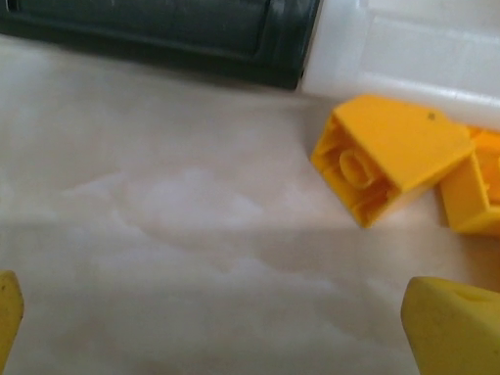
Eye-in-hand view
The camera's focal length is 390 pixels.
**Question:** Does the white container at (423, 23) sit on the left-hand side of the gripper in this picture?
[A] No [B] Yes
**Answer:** [A] No

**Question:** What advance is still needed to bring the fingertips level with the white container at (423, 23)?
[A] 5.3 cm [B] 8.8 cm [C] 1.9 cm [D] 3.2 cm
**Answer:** [A] 5.3 cm

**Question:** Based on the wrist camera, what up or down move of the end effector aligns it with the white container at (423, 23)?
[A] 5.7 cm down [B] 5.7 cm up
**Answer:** [B] 5.7 cm up

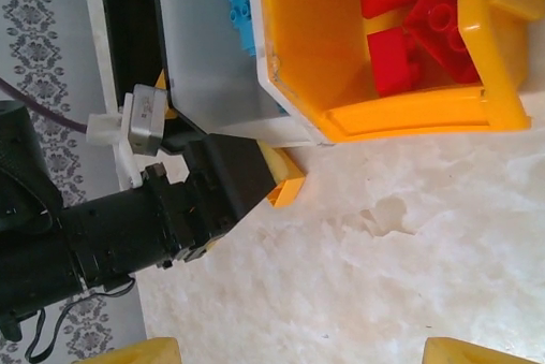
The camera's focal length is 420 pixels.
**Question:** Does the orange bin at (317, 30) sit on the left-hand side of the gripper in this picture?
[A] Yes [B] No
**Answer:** [B] No

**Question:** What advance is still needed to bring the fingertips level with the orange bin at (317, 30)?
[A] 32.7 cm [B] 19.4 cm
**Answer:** [B] 19.4 cm

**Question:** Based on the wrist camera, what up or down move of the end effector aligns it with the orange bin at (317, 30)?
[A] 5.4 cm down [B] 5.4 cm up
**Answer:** [B] 5.4 cm up

